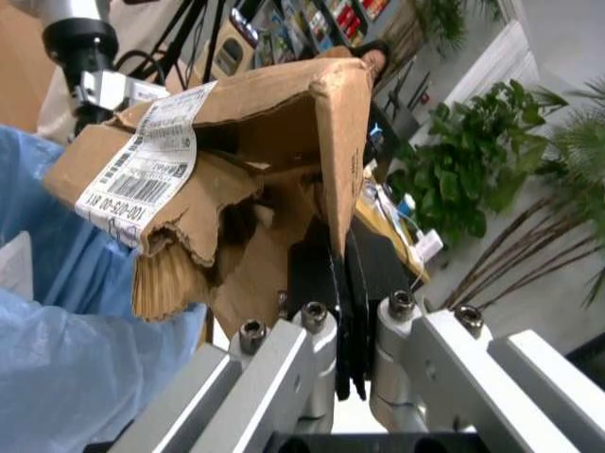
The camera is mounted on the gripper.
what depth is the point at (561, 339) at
6.6 ft
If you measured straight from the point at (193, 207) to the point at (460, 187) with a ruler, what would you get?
8.8 ft
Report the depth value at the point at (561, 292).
6.9 ft
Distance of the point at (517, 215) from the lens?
7.7 ft
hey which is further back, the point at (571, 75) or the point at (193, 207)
The point at (571, 75)
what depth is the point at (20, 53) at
4.6 ft
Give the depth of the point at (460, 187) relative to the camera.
8.0 ft
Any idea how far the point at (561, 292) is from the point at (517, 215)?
1.6 ft
